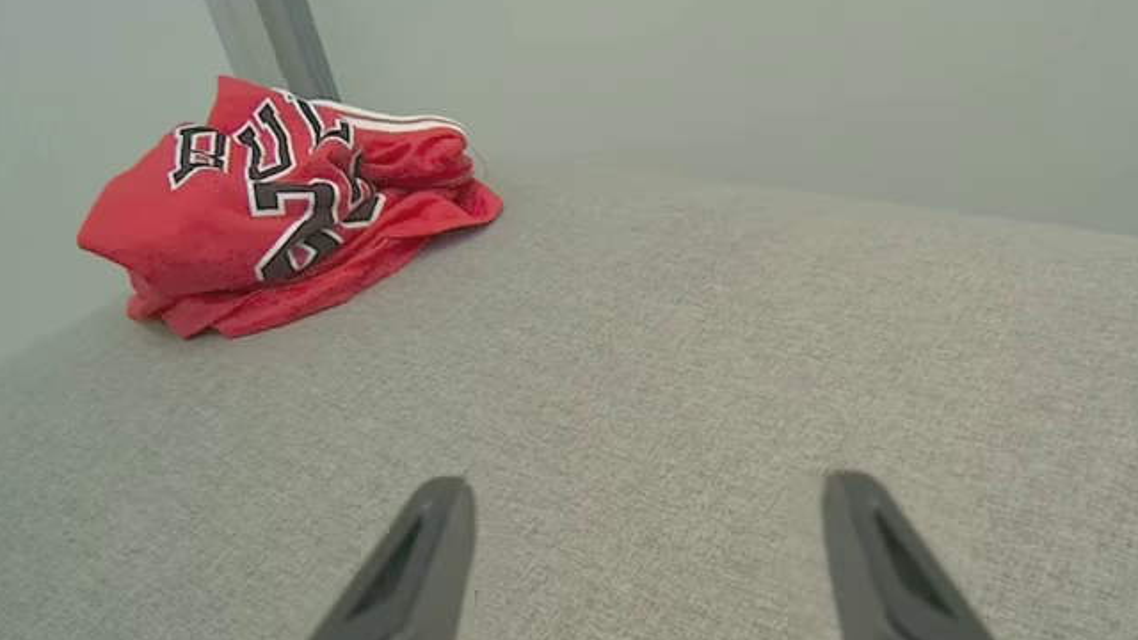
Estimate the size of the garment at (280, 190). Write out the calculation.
Actual size ≈ 16.7 cm
Edge pixels: (126, 275), (416, 117)
Apparent size = √((416 - 126)² + (275 - 117)²) = 330 px
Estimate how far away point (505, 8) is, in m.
0.849
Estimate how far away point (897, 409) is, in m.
0.297
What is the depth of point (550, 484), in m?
0.295
